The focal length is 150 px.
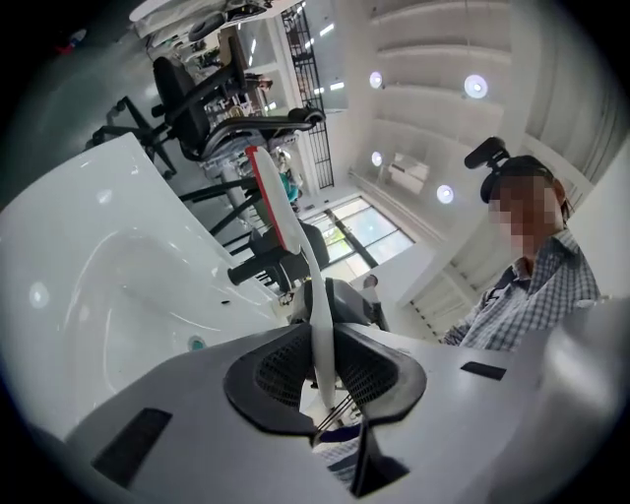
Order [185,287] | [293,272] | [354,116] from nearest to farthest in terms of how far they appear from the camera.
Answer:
[185,287]
[293,272]
[354,116]

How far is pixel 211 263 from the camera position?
27.1 centimetres

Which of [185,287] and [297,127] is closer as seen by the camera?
[185,287]

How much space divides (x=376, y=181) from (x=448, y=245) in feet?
16.765

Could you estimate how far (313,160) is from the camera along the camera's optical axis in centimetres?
525.8

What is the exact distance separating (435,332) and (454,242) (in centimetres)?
262.1

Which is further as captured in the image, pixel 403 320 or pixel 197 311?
pixel 403 320

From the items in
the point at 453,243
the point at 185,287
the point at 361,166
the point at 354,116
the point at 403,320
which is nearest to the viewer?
the point at 185,287

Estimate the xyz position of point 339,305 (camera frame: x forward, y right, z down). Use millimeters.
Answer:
(110, 15, 42)

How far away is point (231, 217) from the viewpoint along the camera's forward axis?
775 mm

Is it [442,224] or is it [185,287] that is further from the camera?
[442,224]

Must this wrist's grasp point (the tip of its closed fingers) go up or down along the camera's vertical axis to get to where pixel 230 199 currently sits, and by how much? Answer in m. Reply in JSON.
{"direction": "up", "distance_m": 0.349}

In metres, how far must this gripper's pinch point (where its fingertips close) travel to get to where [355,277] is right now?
4.365

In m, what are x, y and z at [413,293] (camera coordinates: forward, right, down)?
(2.591, 1.863, 0.849)

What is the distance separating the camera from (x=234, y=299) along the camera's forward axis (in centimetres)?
31.5

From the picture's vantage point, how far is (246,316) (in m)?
0.337

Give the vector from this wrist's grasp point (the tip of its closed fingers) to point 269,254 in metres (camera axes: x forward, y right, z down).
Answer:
(0.230, -0.124, -0.045)

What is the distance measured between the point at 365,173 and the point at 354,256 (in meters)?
4.202

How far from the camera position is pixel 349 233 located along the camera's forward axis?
514.4cm

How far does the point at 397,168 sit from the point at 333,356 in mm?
5493

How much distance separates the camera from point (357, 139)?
17.207 ft

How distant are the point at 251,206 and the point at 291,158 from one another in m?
5.778

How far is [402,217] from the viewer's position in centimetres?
493.3

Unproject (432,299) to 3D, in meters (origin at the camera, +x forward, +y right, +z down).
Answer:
(2.492, 2.272, 0.984)

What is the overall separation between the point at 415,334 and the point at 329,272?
2848 millimetres

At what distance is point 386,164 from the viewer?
4966mm

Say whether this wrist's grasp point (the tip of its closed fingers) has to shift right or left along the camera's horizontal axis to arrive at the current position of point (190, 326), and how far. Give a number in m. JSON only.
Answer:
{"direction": "left", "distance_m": 0.212}
